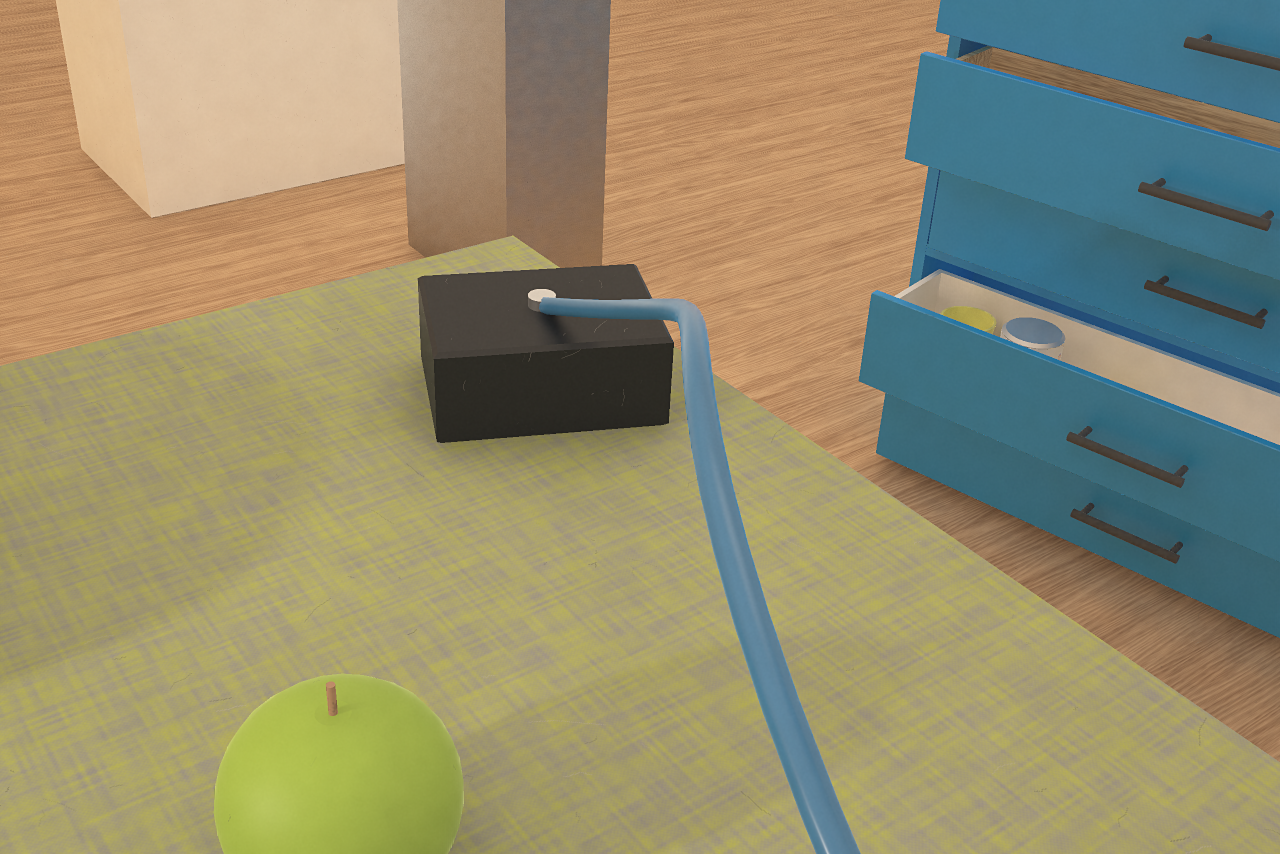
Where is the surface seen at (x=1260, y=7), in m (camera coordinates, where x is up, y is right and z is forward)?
(0.401, 0.594, 1.365)

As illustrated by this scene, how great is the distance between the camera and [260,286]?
89.97 inches

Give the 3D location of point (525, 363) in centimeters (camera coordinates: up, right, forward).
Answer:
(2.7, -4.8, 60.0)

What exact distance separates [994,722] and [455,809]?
19.4cm

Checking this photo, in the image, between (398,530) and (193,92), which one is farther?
(193,92)

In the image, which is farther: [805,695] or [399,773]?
[805,695]

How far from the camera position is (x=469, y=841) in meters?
0.430

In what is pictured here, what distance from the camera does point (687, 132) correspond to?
2949 mm

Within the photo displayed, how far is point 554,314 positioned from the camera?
24.18 inches

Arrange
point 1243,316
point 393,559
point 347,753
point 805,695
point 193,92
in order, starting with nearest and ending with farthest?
point 347,753 < point 805,695 < point 393,559 < point 1243,316 < point 193,92

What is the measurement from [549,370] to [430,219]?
5.858 ft

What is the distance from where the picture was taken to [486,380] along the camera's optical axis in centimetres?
60.0

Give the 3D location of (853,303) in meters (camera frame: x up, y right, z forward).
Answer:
(0.201, 0.348, 2.328)

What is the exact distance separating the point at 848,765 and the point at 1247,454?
117.2 cm

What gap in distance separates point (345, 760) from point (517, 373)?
254mm

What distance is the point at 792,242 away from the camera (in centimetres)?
251.7

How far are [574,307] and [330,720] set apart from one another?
250mm

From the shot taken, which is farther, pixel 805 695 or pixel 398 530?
pixel 398 530

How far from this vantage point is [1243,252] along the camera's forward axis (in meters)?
1.440

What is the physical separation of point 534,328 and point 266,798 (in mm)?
282

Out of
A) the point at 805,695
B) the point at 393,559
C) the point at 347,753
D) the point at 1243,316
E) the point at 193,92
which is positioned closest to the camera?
the point at 347,753

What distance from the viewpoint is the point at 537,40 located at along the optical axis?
2016mm

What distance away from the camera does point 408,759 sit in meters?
0.381
